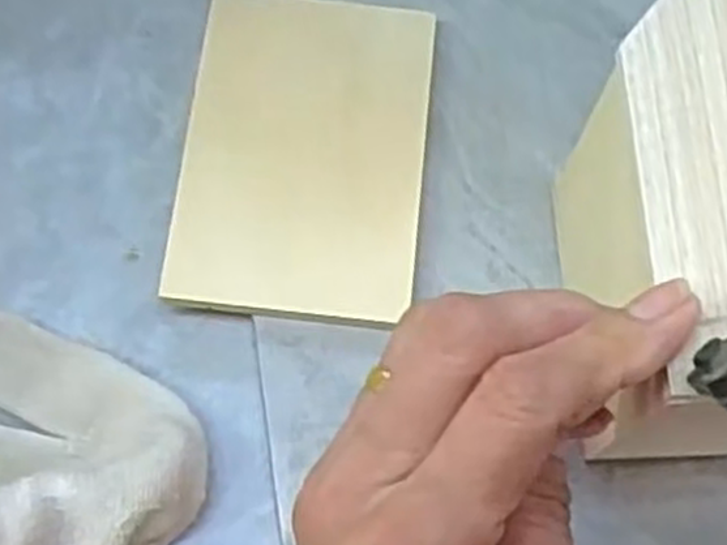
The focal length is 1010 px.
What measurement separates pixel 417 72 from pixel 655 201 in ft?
0.38

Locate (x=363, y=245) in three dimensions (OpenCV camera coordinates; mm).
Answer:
(0, -8, 304)

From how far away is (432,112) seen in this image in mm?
325

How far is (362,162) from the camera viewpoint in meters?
0.31

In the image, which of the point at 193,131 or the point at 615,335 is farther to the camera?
the point at 193,131

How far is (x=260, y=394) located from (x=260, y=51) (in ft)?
0.36

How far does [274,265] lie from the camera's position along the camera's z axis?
0.30 meters

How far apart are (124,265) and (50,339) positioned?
0.03 meters

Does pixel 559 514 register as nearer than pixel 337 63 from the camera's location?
Yes

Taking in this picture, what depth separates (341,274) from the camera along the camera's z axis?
0.30 m

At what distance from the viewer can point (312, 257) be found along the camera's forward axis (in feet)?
0.99

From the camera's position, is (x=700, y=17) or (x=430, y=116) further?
(x=430, y=116)

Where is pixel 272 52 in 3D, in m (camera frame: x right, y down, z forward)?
(-0.029, -0.070, 0.322)

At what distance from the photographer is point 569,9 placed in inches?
13.50

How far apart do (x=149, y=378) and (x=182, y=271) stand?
3.3 cm

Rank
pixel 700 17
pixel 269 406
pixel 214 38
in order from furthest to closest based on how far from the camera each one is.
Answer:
pixel 214 38 > pixel 269 406 > pixel 700 17

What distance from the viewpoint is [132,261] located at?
318 mm

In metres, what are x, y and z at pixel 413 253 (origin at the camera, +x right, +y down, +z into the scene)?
(0.015, -0.006, 0.304)

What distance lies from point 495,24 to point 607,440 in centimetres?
14.3

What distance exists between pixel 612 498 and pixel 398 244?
0.10m

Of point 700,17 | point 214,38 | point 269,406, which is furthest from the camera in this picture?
point 214,38

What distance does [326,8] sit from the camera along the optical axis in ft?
1.07

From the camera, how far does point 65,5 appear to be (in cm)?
34.9
